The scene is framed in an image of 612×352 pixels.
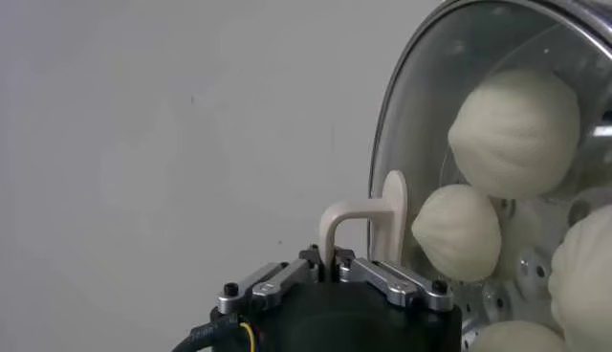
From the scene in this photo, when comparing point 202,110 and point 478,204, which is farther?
point 202,110

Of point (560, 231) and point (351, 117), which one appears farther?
point (351, 117)

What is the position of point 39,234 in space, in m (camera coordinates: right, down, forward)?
(-0.425, 0.088, 0.490)

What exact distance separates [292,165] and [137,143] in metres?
0.242

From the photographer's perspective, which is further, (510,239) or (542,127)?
(510,239)

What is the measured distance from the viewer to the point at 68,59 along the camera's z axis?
461 millimetres

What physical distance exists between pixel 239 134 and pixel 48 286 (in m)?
0.394

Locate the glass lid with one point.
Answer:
(430, 106)

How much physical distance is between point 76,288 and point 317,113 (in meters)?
0.480

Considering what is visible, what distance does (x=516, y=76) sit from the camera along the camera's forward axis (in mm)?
179

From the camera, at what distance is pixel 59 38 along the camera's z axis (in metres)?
0.458

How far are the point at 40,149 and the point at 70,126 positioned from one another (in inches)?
2.30

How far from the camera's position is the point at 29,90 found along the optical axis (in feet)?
1.525

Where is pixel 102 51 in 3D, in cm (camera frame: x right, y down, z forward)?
(-30.7, -19.0, 46.3)

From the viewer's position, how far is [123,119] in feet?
1.565

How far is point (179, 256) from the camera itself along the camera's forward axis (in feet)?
1.662

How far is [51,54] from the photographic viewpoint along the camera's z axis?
46.0 cm

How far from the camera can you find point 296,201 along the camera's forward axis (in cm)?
50.7
